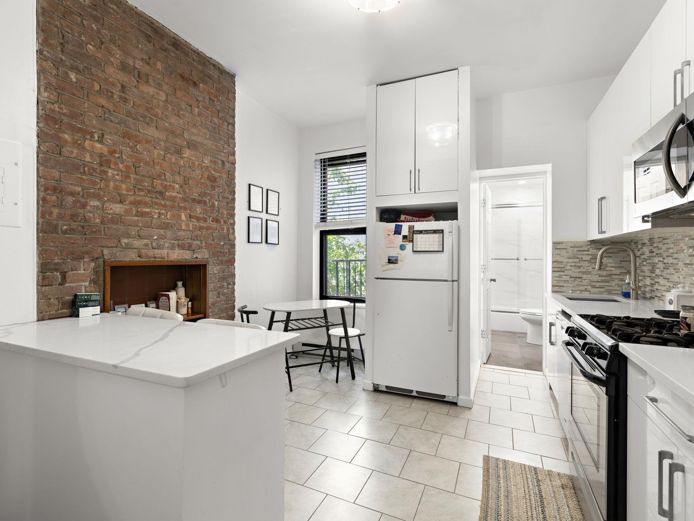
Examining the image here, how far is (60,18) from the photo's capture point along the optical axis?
188 centimetres

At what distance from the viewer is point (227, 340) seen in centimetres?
131

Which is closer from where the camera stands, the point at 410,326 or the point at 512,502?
the point at 512,502

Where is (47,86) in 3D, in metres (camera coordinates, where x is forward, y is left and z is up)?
(1.82, 1.56, 0.90)

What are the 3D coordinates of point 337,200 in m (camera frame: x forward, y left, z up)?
(4.37, 0.12, 0.74)

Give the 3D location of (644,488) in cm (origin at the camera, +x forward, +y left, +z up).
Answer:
(117, -96, -74)

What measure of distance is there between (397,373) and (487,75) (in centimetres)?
274

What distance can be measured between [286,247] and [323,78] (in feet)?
6.10

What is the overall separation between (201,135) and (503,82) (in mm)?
2724

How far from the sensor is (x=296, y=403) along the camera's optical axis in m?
2.92

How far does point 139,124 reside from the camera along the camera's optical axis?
234 centimetres

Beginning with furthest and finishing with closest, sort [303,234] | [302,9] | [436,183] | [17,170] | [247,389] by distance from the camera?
[303,234] > [436,183] > [302,9] > [17,170] > [247,389]

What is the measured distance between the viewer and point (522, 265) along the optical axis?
5.61 metres

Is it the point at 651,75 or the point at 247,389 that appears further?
the point at 651,75

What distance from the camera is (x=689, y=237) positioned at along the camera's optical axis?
216 centimetres

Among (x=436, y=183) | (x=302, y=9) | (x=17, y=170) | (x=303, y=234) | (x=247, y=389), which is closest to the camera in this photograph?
(x=247, y=389)

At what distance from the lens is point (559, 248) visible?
341 cm

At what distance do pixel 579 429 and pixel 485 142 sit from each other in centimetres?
267

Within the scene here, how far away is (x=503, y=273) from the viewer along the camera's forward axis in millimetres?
5702

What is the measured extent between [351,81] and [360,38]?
660 mm

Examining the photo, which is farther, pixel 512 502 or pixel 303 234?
pixel 303 234

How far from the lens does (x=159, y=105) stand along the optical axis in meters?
2.50

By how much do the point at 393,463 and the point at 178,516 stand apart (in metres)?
1.45
